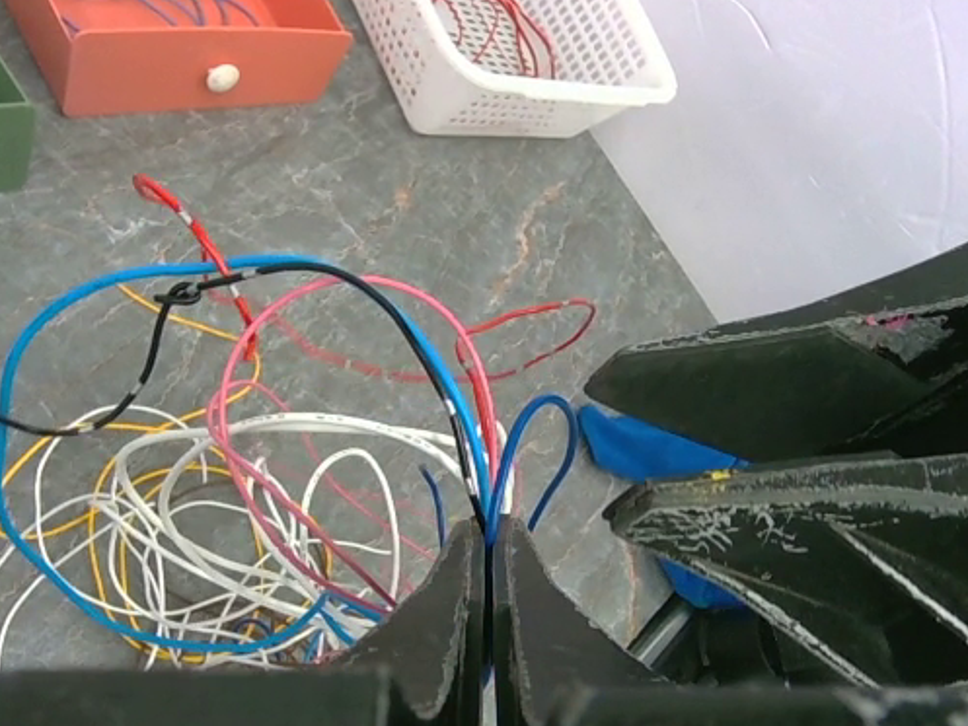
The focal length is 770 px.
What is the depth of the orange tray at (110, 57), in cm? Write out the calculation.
Real size ≈ 19.4 cm
Edges: (28, 43), (349, 43)
Size in the image = 349 - 28 = 321 px
Depth = focal length · real size / size in the image = 770 · 19.4 / 321 = 46.5 cm
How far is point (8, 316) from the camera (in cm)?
39.4
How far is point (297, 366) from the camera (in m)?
0.48
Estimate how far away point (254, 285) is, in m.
0.48
